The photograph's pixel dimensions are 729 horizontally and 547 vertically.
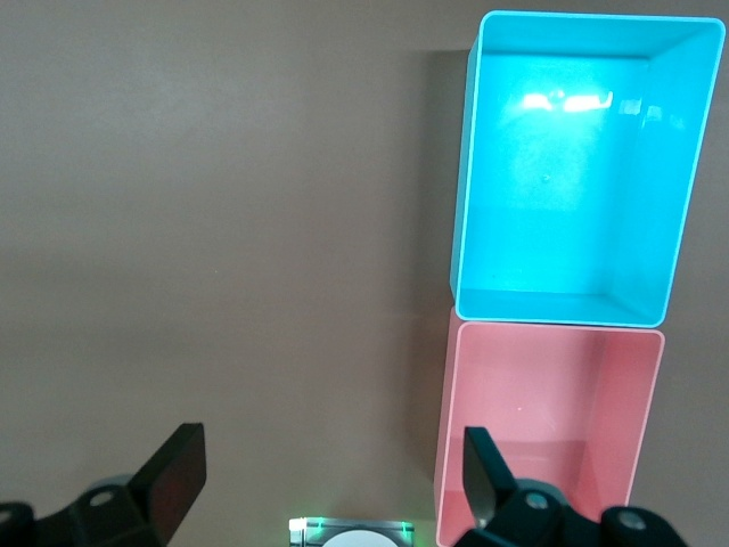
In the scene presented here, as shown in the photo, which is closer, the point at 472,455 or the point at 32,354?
the point at 472,455

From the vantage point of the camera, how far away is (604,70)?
0.535m

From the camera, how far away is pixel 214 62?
1.765 feet

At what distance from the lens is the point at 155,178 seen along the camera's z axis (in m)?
0.571

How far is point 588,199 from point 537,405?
296 mm

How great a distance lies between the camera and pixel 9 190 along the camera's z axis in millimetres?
578

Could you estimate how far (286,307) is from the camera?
0.609 m

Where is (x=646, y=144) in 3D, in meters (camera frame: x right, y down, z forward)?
(0.343, -0.161, 0.537)

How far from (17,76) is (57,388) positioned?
0.425 metres

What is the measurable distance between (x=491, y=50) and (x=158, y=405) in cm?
66.0

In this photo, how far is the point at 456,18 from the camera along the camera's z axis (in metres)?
0.522

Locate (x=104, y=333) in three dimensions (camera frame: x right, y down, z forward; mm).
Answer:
(-374, 83, 622)

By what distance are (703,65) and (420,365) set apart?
47.2cm

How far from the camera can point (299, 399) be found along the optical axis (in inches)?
25.22

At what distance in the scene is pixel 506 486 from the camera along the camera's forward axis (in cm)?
11.4

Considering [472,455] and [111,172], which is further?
[111,172]

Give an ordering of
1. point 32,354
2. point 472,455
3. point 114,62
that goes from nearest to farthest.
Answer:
point 472,455 → point 114,62 → point 32,354

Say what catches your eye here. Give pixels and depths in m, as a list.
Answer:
- blue bin [575,171]: 0.563 m
- brown tabletop [218,228]: 0.585 m
